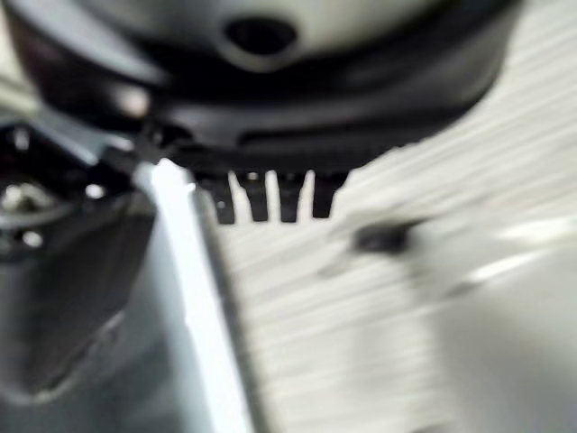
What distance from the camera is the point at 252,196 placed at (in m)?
0.122

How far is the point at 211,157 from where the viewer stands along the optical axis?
0.220 ft

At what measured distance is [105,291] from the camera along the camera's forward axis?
0.074 meters

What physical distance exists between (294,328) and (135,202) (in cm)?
61.7

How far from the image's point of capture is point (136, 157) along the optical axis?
2.50 inches

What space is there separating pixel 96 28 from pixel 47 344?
6.9 cm

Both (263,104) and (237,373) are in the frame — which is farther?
(237,373)

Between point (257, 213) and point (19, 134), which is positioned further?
point (257, 213)

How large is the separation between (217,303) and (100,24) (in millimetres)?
720

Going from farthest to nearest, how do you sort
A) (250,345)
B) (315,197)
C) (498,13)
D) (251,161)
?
(250,345)
(315,197)
(251,161)
(498,13)

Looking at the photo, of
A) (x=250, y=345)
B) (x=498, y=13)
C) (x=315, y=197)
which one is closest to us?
(x=498, y=13)

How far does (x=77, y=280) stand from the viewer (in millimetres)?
62

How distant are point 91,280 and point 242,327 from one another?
0.659 meters

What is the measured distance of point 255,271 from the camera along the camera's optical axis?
0.662m

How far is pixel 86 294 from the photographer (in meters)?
0.067

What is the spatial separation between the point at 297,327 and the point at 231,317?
177mm

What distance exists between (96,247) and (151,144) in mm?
27

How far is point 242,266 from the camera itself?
0.676 meters

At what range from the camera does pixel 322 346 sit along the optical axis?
609 millimetres

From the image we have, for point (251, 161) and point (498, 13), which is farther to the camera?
point (251, 161)

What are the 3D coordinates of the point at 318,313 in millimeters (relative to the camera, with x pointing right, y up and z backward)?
(72, -199, -611)

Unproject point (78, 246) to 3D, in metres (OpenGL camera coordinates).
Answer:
(-0.044, -0.004, -0.057)

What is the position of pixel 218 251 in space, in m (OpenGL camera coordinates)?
(-0.179, -0.067, -0.707)
